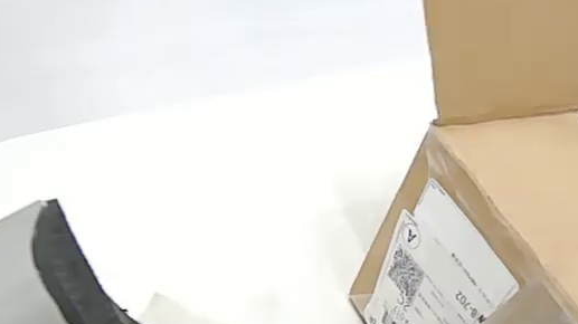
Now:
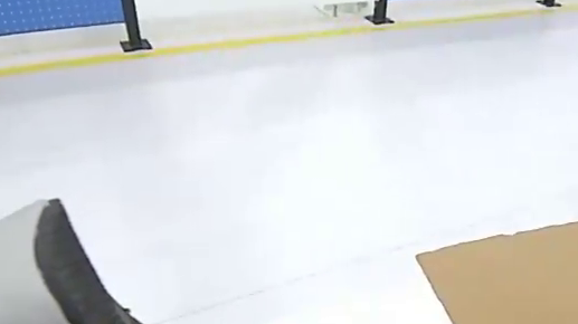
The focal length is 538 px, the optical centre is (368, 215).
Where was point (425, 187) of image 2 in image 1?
[276, 42]
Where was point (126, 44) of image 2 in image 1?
out of view
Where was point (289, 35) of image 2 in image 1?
out of view
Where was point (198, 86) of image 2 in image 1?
out of view
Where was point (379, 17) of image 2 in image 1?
out of view
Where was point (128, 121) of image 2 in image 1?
out of view
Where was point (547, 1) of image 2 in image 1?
out of view
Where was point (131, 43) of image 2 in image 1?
out of view
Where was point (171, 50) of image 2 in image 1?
out of view
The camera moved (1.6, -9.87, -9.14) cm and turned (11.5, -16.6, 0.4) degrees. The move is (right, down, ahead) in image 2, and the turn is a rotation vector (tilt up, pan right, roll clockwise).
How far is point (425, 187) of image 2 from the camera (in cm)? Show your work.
Match in image 1: (276, 42)
Lens distortion: small
With the camera's turn undone = (276, 42) rotated by (-11.5, 16.6, -0.4) degrees = (433, 157)
Parallax in y = 157 - 187 = -30 px
Pixels from centre = 157 - 215 = -58 px
Depth = (focal length · move down - pixels from centre · move ahead) / parallax = (538 · (-9.87) - (-58) · (-9.14)) / (-30) = (-5310.06 - 530.12) / (-30) = -5840.18 / (-30) = 194.7 cm
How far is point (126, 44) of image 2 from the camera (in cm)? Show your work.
Match in image 1: out of view, so can't triangulate
Estimated depth ≈ 262.7 cm
